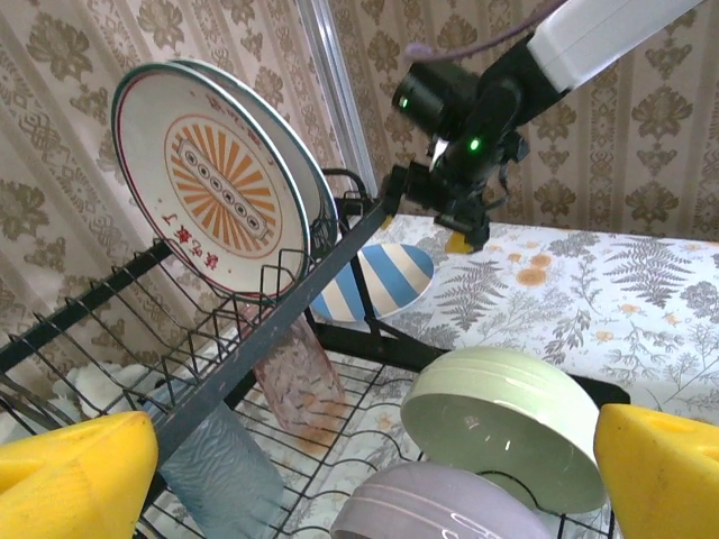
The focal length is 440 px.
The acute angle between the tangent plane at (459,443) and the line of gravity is 22°.
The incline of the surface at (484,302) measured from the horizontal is 0°.
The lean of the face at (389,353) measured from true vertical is 0°.
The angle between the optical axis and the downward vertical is 58°.
